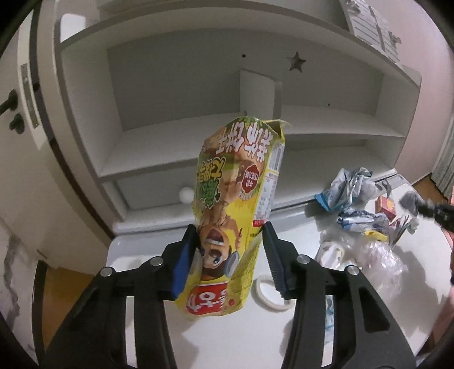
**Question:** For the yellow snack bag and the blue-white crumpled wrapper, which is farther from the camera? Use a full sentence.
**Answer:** Of the yellow snack bag and the blue-white crumpled wrapper, the camera is farther from the blue-white crumpled wrapper.

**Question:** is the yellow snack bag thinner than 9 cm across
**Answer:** Yes.

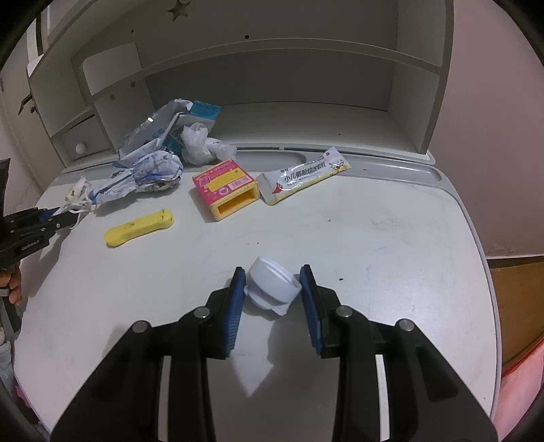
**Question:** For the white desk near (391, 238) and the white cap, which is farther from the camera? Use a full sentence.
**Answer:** Of the white desk and the white cap, the camera is farther from the white desk.

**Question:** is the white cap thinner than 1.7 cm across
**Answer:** No.

